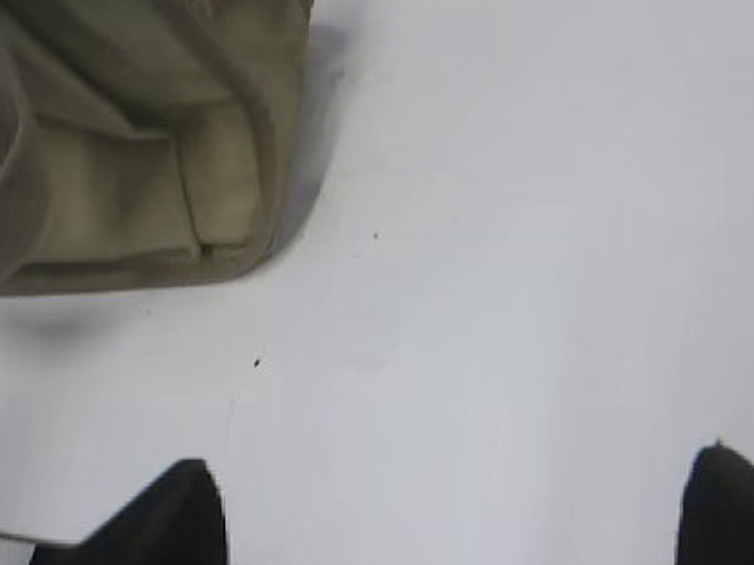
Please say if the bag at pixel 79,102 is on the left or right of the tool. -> For the bag at pixel 79,102, it's left.
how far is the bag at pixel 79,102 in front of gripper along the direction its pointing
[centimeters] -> That'd be 24.0 cm.
